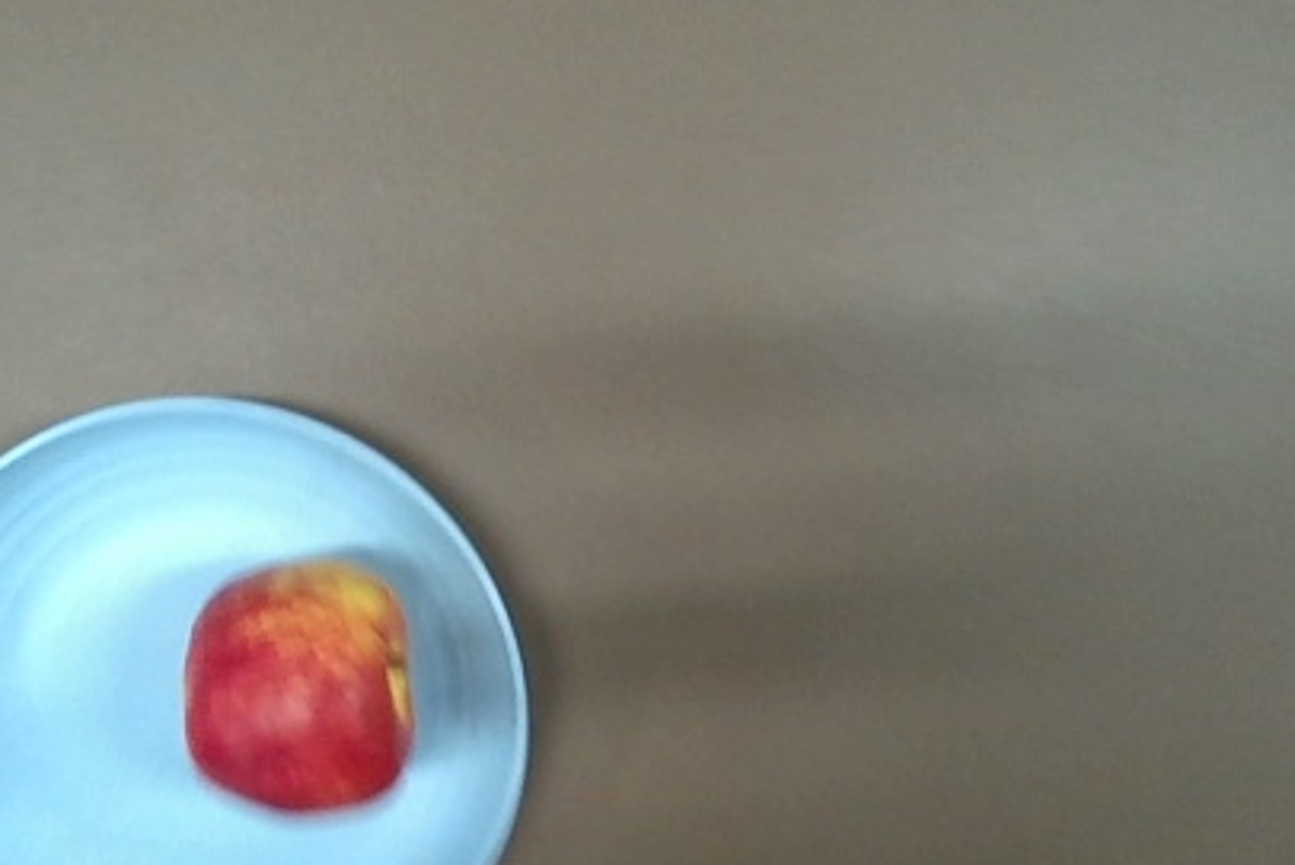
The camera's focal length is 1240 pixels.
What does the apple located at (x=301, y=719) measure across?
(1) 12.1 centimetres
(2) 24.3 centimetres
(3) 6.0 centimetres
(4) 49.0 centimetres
3
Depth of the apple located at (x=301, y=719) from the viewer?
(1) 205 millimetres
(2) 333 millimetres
2
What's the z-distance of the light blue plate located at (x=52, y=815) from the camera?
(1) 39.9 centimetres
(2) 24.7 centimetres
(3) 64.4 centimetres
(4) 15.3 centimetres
1
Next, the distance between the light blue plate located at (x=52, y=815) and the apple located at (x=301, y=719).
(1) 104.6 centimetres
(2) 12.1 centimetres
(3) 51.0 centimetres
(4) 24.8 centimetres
2
